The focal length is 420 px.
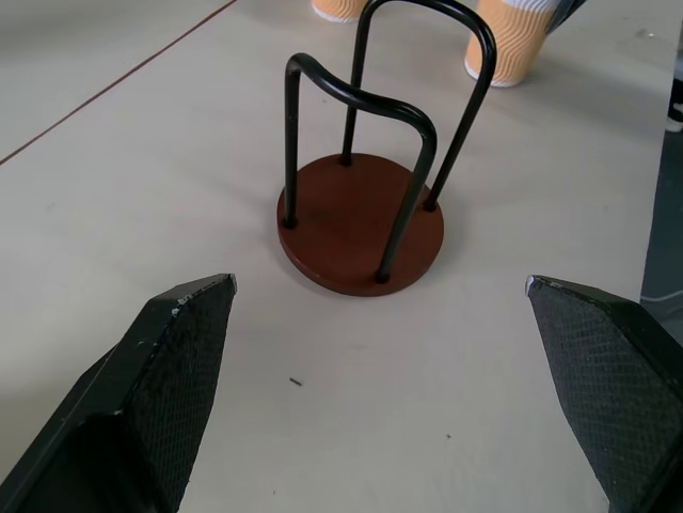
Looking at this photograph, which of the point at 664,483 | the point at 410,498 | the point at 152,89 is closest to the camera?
the point at 664,483

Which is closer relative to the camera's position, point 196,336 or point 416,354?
point 196,336

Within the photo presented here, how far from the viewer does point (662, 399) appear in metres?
0.061

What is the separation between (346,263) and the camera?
0.242 m

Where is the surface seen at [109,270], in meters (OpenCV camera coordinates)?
(-0.128, 0.007, 0.233)

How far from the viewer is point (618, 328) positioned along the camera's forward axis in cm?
7.0

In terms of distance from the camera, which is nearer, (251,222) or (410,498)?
(410,498)

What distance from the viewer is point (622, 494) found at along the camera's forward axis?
0.067m

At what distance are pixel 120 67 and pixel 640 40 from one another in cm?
48.9

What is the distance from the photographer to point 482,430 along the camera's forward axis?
209 mm

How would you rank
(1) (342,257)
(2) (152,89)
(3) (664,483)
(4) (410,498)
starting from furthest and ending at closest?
1. (2) (152,89)
2. (1) (342,257)
3. (4) (410,498)
4. (3) (664,483)

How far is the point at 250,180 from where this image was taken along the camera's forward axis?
0.275 metres

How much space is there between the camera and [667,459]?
0.202ft

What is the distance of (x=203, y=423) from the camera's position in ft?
0.265

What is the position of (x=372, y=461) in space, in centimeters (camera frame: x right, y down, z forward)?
(1.5, 9.6, 19.7)

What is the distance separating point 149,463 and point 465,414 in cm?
18.3

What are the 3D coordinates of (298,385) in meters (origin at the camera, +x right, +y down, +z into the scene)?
(-0.021, 0.063, 0.209)

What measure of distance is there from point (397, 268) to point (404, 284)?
0.010m

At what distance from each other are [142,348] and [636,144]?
397mm

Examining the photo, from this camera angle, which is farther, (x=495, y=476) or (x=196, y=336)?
(x=495, y=476)

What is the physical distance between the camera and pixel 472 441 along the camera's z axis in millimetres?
206

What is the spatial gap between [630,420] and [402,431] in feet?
0.500

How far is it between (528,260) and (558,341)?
0.629ft
